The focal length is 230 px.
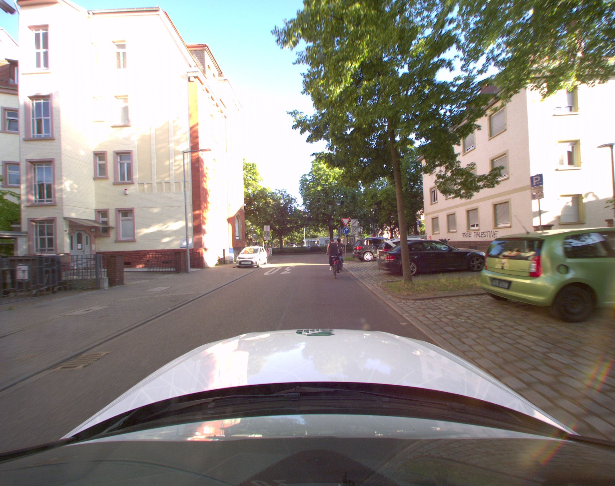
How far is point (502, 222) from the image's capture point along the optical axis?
1516 cm

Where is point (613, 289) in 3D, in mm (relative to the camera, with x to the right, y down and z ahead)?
(4778, 746, 3642)

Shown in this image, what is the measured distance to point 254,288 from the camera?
26.8 ft

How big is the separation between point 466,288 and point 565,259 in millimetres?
2548

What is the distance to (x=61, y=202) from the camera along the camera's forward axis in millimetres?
14038

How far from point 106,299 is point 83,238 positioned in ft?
41.7

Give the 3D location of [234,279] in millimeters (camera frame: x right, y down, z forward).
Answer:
(-3628, 1743, 10761)

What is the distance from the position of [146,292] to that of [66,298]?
1.97 meters

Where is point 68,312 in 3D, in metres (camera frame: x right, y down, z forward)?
(-6.04, 1.73, 5.71)

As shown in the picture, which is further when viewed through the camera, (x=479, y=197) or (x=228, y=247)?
(x=228, y=247)

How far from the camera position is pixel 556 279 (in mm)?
3697

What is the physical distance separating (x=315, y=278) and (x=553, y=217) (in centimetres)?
1397

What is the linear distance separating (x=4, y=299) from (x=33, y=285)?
2.18 ft

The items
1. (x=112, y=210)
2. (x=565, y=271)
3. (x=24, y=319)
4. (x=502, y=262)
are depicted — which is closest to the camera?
(x=565, y=271)

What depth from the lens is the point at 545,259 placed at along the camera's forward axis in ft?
12.6

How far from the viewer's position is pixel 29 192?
14.0 m

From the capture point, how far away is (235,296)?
7115 millimetres

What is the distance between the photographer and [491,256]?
4.80 meters

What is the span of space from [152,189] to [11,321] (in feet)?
42.8

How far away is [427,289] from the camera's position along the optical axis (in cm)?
632

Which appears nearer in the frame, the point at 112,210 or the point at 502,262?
the point at 502,262

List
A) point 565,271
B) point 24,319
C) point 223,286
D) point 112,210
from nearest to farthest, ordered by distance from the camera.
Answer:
point 565,271
point 24,319
point 223,286
point 112,210

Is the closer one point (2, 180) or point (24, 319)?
point (24, 319)
